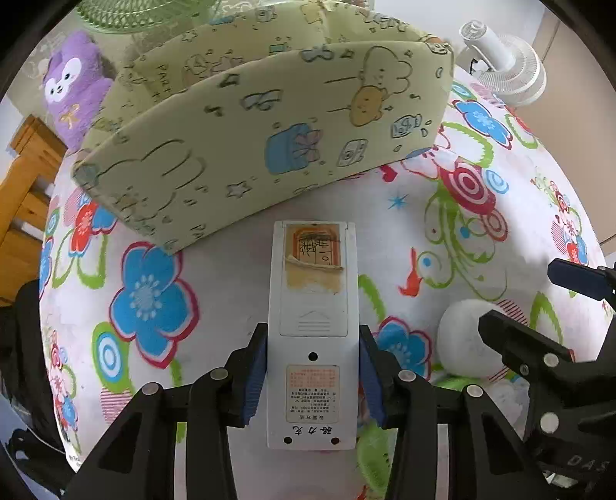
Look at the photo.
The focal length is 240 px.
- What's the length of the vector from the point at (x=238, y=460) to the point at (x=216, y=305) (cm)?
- They're about 10.3 cm apart.
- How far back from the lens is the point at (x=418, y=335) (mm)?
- Depth: 125 mm.
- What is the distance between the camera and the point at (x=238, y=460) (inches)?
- It's 4.2 in away.
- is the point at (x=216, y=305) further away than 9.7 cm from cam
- Yes.
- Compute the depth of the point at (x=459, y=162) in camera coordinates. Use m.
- Estimated at 0.158 m.
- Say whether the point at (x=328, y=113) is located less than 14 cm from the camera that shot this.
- Yes.
